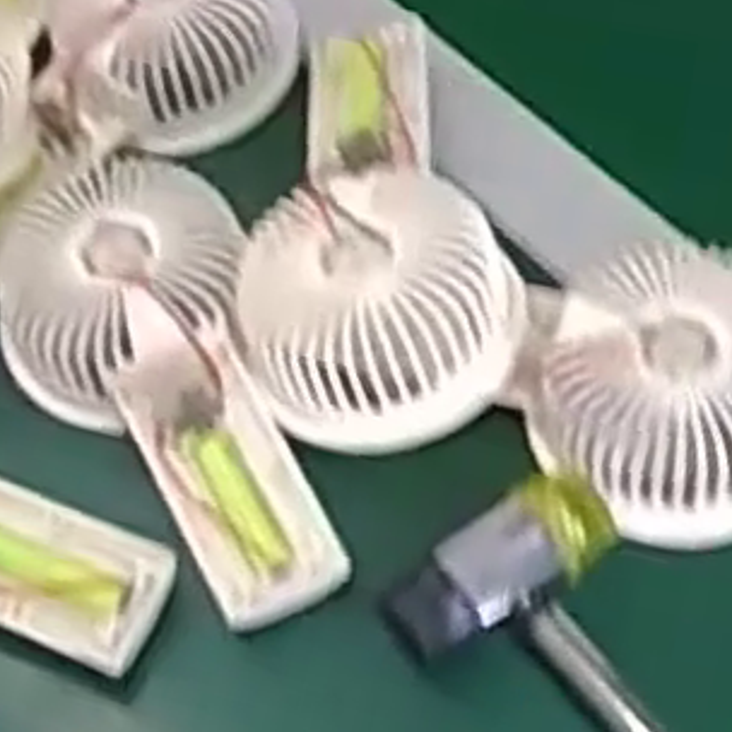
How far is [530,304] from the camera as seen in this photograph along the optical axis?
1.723 feet

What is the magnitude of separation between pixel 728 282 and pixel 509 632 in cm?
12.4

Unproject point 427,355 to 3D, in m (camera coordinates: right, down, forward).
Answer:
(0.018, -0.003, 0.490)

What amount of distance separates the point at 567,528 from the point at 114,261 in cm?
16.7

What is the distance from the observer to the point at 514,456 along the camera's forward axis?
0.500 m

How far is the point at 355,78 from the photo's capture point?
1.892 feet

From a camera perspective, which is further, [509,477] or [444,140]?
[444,140]

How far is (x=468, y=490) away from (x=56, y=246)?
0.154m

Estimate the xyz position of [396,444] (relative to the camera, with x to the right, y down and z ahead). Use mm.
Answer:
(9, 24, 493)

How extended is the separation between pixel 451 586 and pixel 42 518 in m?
0.127

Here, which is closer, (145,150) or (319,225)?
(319,225)

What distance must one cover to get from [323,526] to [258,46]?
18.8cm

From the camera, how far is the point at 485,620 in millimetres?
467

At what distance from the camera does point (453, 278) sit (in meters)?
0.492

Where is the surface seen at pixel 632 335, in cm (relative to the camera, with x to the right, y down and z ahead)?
(7.9, -0.9, 48.9)

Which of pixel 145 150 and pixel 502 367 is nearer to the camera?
pixel 502 367

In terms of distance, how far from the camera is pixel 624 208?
22.21 inches

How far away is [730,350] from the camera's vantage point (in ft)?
1.593

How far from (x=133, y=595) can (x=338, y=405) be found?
0.278 ft

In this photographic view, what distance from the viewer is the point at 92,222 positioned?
52.7cm

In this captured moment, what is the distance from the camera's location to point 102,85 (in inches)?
22.32
